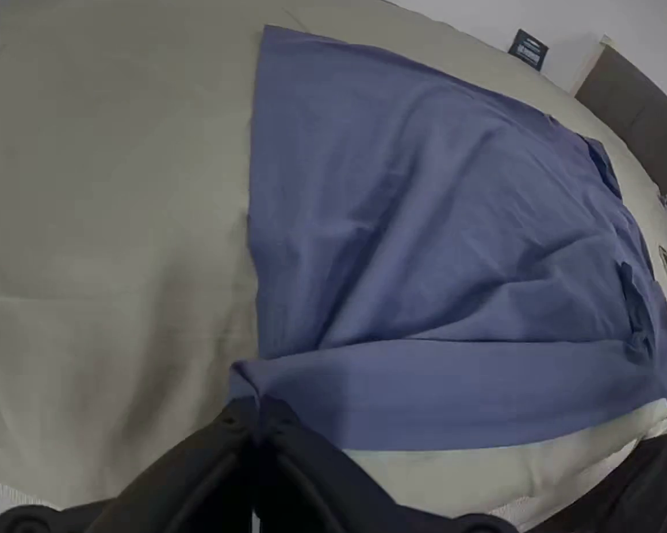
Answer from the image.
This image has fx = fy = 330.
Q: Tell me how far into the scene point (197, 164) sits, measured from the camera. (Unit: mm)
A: ~189 mm
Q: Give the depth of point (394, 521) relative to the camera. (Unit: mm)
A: ~54 mm
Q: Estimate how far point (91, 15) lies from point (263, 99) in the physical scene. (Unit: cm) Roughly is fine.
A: ~37 cm
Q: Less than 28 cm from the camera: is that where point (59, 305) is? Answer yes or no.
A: yes
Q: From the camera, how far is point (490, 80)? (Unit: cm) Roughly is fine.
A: ~54 cm
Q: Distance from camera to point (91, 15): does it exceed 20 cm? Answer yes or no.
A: yes
